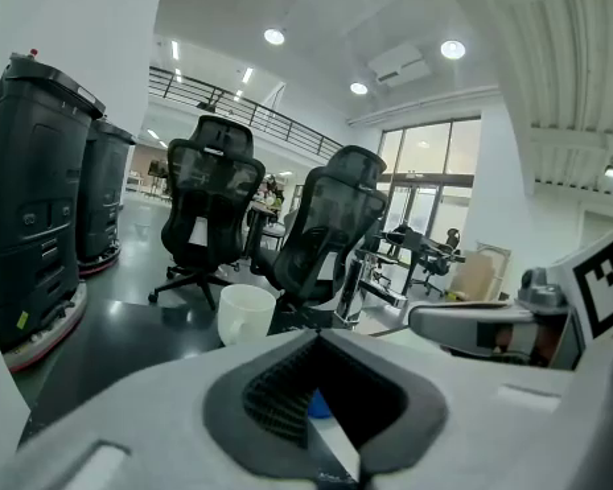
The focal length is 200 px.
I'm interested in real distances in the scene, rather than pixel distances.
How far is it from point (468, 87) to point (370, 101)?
121.95 inches

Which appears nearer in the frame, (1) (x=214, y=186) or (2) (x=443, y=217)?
(1) (x=214, y=186)

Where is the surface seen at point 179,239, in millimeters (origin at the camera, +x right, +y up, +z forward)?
(-703, 24, 1004)

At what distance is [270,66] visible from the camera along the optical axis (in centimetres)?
441.1

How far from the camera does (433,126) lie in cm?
460.4

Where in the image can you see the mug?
(247,312)

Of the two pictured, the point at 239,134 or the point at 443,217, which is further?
the point at 443,217

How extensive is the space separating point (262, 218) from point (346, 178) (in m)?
0.522

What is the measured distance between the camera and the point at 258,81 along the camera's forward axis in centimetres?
477.3

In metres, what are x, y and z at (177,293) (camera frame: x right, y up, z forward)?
(-0.898, -0.346, 1.255)

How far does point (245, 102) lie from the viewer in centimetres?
487.8

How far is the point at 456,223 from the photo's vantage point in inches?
161.88

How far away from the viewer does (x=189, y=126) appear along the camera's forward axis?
431.8 centimetres

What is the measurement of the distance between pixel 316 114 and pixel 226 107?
107.09 inches

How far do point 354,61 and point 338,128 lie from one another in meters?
2.178

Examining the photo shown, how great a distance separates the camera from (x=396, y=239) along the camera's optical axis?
1.845 meters

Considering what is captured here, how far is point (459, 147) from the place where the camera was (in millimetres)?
4036
